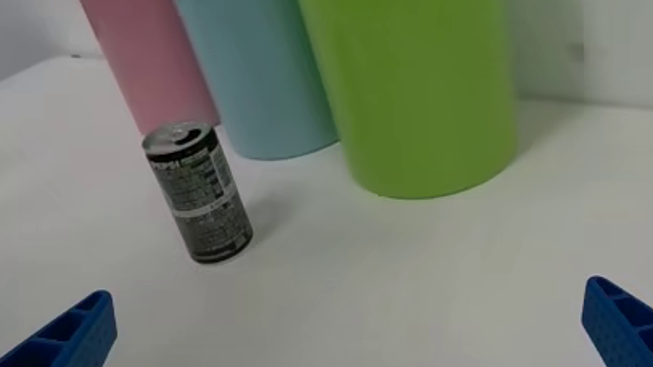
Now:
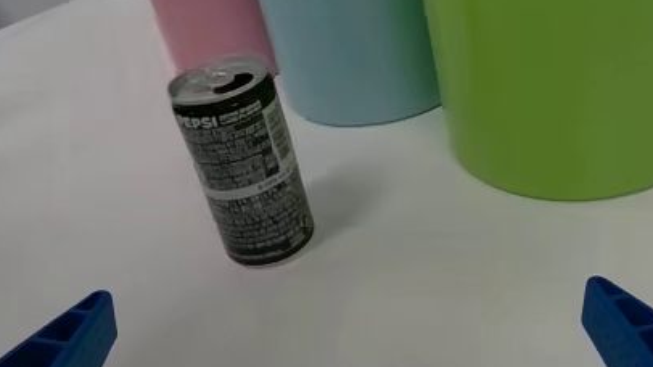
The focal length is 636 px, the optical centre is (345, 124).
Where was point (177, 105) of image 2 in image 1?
[150, 154]
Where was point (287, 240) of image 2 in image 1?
[233, 243]
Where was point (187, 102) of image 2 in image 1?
[157, 152]
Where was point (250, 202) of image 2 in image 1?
[205, 217]
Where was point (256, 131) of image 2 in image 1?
[206, 168]
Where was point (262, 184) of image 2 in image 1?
[213, 204]
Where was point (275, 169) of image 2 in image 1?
[221, 194]
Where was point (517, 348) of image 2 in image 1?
[383, 293]
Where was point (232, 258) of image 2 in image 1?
[194, 259]
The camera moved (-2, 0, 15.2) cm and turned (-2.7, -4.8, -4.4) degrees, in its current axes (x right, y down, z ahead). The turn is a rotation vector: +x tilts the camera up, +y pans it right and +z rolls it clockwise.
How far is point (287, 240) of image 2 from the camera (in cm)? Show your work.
Same point in image 1: (233, 243)
Lens distortion: small
Without the rotation = (233, 243) rotated by (2.7, 4.8, 4.4) degrees = (280, 204)
Disparity in y = 204 - 240 = -36 px
Pixels from centre = 204 - 124 = 80 px
Depth = (focal length × move down - pixels from centre × move ahead) / disparity = (636 × 0 - 80 × 15.2) / (-36) = (0 - 1216) / (-36) = -1216 / (-36) = 33.8 cm
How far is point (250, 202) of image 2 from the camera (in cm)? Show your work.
Same point in image 1: (205, 217)
Lens distortion: small
Without the rotation = (205, 217) rotated by (2.7, 4.8, 4.4) degrees = (255, 177)
Disparity in y = 177 - 202 = -25 px
Pixels from centre = 177 - 124 = 53 px
Depth = (focal length × move down - pixels from centre × move ahead) / disparity = (636 × 0 - 53 × 15.2) / (-25) = (0 - 805.6) / (-25) = -805.6 / (-25) = 32.2 cm
